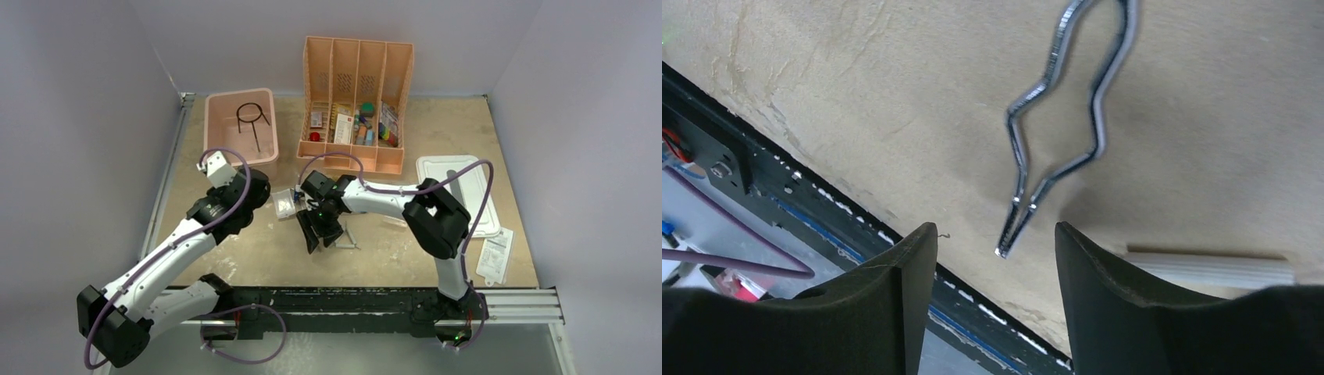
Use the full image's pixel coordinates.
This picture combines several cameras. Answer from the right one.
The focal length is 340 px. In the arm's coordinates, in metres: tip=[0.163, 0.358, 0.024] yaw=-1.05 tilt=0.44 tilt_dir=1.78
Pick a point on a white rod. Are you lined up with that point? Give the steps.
White rod: pixel (1209, 269)
Where the gripper would land: (1008, 206)
Error right in the image ~ 0.082 m
Error up in the image ~ 0.009 m (measured in the arm's xy plane; from this camera angle, the point appears below the landing spot)
Image right, in the arm's axes = (cos(yaw), sin(yaw)) = (cos(-1.05), sin(-1.05)) = (0.498, -0.867)
Image up, in the arm's axes = (-sin(yaw), cos(yaw)) = (0.867, 0.498)
Move = error right * image right + error up * image up = 0.082 * (0.498, -0.867) + 0.009 * (0.867, 0.498) = (0.049, -0.067) m
New position = tip + move = (0.163, 0.358) + (0.049, -0.067) = (0.212, 0.291) m
Length of the move = sqrt(0.049**2 + (-0.067)**2) = 0.083 m
Lined up (within 0.02 m)? 0.083 >= 0.02, so no
